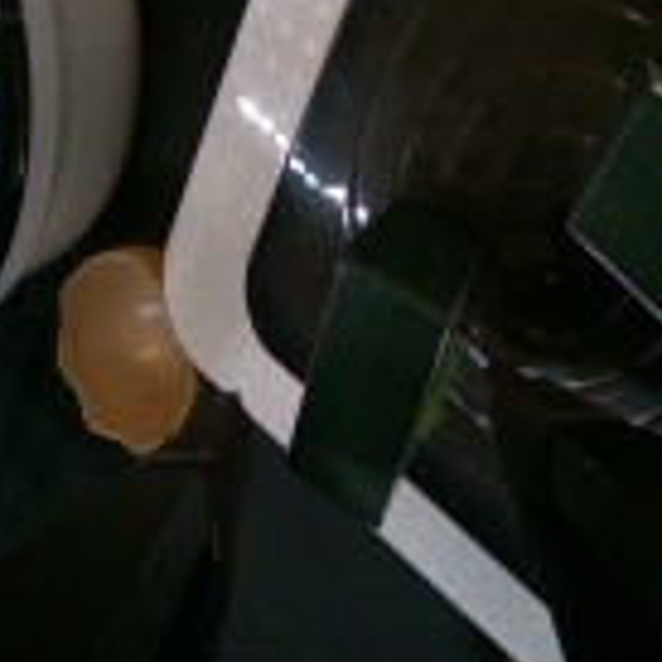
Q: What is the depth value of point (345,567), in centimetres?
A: 23.4 centimetres
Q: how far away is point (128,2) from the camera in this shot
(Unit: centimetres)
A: 19.6 centimetres
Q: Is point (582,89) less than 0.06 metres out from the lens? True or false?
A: false
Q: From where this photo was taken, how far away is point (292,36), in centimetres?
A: 16.6 centimetres
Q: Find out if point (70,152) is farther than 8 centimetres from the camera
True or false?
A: true
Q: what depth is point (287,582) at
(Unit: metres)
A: 0.243 metres
